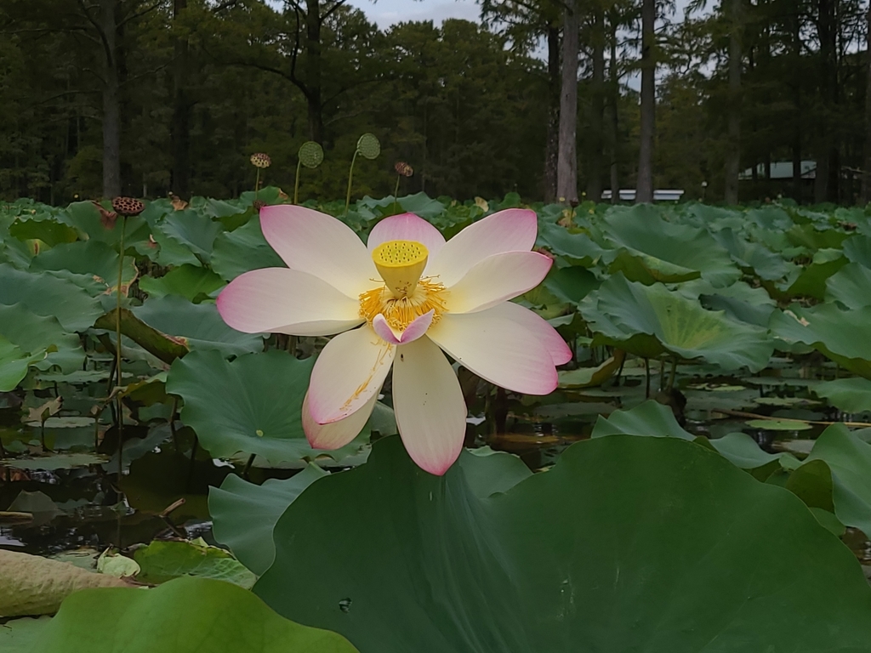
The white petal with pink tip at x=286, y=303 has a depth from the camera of 756 mm.
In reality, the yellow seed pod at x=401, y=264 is 34 mm wide.
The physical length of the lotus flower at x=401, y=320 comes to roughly 211 mm.
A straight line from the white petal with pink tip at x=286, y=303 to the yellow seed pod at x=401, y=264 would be 73 mm long.
